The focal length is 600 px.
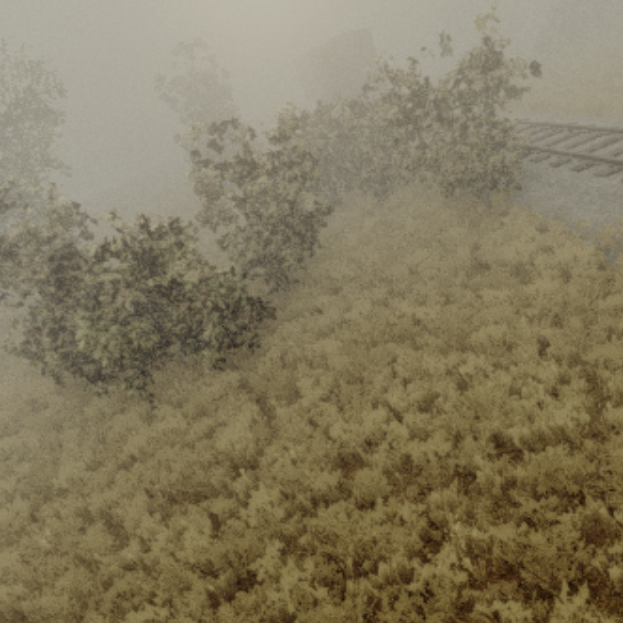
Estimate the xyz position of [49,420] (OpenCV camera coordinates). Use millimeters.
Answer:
(-5165, 2216, 12724)

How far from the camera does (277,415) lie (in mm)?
9830

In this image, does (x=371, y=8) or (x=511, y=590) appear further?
(x=371, y=8)

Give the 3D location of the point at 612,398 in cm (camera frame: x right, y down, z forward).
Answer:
(375, 108, 706)

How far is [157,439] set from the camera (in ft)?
33.1

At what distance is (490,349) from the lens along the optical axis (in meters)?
9.14

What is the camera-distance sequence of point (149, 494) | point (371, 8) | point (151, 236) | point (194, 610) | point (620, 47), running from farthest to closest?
point (371, 8) → point (620, 47) → point (151, 236) → point (149, 494) → point (194, 610)

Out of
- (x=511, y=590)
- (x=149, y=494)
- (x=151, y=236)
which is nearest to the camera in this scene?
(x=511, y=590)

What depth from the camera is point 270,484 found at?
27.0 feet

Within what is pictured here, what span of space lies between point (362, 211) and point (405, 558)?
14127 mm

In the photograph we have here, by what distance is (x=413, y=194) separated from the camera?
18.3 m

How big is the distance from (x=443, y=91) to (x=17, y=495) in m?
11.6

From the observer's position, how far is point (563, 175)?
13797 mm

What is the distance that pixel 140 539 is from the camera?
8318 mm

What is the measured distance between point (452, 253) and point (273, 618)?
342 inches

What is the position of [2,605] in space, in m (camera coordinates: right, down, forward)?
(-3.90, 3.78, 8.12)

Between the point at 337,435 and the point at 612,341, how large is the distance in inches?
159

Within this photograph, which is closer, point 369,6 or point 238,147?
point 238,147

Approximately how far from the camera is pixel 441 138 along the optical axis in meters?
14.1

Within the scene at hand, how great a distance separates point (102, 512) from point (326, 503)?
3.77m

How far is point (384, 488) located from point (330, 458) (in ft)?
3.12
